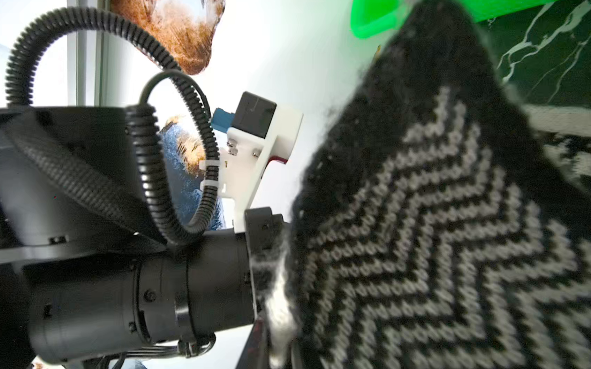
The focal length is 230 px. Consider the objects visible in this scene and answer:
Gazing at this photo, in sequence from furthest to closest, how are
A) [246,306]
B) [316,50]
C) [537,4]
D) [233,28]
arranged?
[316,50]
[233,28]
[537,4]
[246,306]

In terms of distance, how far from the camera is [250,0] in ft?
1.116

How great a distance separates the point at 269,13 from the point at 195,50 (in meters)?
0.121

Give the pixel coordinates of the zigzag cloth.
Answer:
(446, 233)

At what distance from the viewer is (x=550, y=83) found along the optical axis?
0.193 metres

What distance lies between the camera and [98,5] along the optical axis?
27.9cm

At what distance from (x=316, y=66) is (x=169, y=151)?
0.273 meters

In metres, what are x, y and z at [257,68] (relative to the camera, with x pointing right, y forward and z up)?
(-0.060, 0.371, 0.170)

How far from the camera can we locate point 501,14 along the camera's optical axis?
237mm

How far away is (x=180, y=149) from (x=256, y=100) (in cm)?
28.8

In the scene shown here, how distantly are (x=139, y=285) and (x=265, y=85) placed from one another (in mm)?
348

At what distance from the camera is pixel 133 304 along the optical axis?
0.285 ft

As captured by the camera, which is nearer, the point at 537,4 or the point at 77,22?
the point at 77,22

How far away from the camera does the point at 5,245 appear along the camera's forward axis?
74 mm

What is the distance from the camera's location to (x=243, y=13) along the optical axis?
13.45 inches

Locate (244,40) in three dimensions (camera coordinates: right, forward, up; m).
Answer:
(-0.077, 0.353, 0.201)

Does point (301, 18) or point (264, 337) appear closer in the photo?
point (264, 337)

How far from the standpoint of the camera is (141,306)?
87mm
